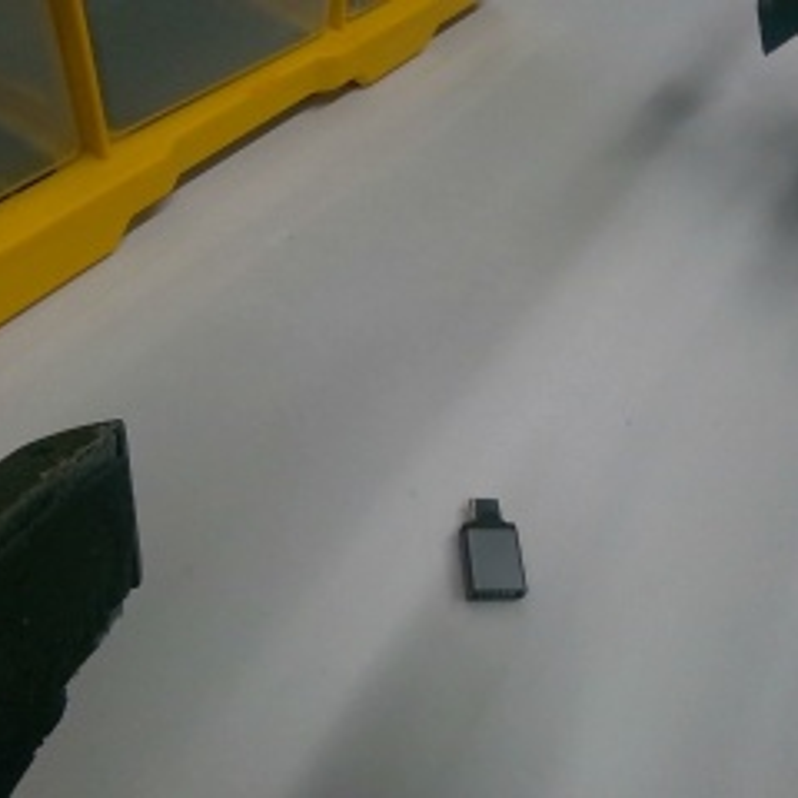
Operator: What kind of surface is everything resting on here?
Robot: A plain, pale grey-white surface
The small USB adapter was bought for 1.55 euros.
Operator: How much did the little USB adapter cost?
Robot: The USB adapter cost 1.55 euros.
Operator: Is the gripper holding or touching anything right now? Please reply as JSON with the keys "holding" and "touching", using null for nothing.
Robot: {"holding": null, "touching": null}
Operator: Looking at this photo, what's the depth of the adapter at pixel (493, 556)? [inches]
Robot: Around 7.1 inches.
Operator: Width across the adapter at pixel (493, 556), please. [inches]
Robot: roughly 0.6 inches
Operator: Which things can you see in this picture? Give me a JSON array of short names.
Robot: ["small USB adapter", "yellow frame with clear panels", "dark gripper fingers"]
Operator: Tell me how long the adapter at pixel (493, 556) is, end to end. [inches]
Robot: It's 1.0 inches long.
